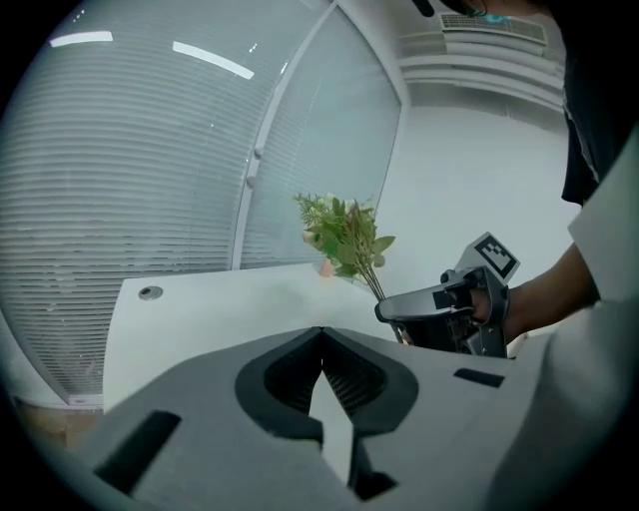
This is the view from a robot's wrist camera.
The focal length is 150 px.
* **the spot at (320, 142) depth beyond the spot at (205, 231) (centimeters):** 19
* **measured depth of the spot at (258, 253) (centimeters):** 61
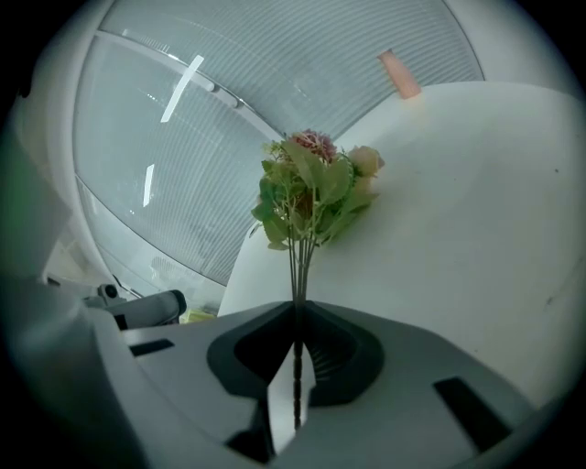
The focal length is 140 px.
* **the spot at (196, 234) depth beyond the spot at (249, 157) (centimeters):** 23
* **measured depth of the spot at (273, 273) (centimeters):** 25
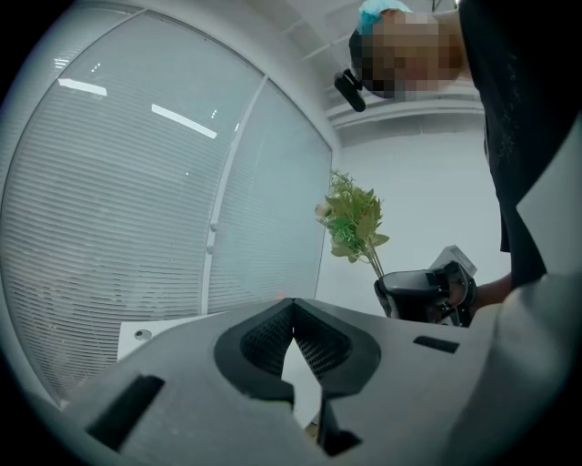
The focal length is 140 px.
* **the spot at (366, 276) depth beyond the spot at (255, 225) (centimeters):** 38
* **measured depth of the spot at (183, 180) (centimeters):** 50
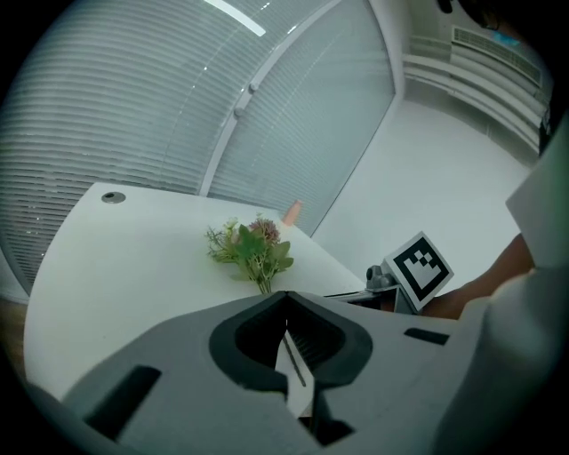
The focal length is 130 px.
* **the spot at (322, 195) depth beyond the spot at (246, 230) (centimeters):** 82
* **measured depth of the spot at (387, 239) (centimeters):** 104
